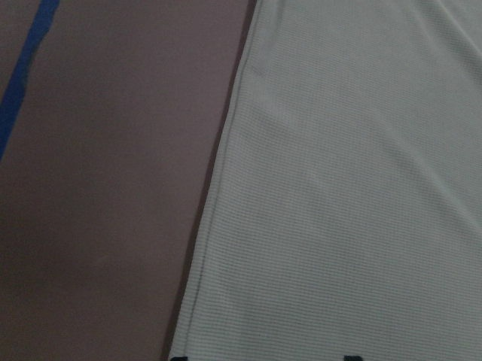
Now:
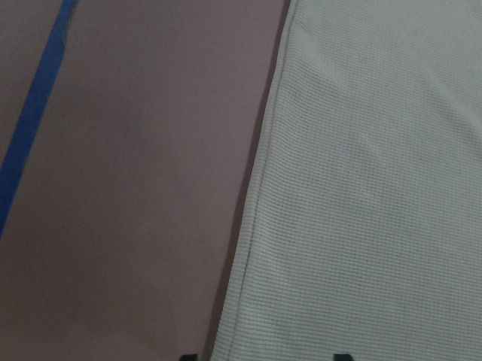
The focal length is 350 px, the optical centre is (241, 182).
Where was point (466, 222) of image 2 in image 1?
[408, 253]
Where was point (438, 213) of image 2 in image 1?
[381, 245]
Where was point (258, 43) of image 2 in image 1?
[213, 86]
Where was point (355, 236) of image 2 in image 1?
[301, 268]
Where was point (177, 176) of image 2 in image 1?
[132, 214]
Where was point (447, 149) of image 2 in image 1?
[391, 184]
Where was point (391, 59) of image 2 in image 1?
[339, 100]
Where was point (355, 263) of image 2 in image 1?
[300, 294]
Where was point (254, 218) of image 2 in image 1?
[204, 253]
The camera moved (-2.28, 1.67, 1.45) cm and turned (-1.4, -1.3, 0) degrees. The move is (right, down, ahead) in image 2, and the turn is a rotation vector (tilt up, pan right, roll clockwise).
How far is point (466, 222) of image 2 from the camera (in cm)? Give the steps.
Match in image 1: (408, 253)
Lens distortion: small
Without the rotation = (408, 253) rotated by (1.4, 1.3, 0) degrees = (417, 245)
Parallax in x = 417 − 466 = -49 px
Pixels from centre = 417 − 241 = 176 px
Depth = (focal length × move right − pixels from centre × move ahead) / parallax = (350 × (-2.28) − 176 × 1.45) / (-49) = (-798 − 255.2) / (-49) = -1053.2 / (-49) = 21.5 cm
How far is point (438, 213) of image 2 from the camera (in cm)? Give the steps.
Match in image 1: (381, 245)
Lens distortion: small
Without the rotation = (381, 245) rotated by (1.4, 1.3, 0) degrees = (390, 237)
Parallax in x = 390 − 438 = -48 px
Pixels from centre = 390 − 241 = 149 px
Depth = (focal length × move right − pixels from centre × move ahead) / parallax = (350 × (-2.28) − 149 × 1.45) / (-48) = (-798 − 216.05) / (-48) = -1014.05 / (-48) = 21.1 cm
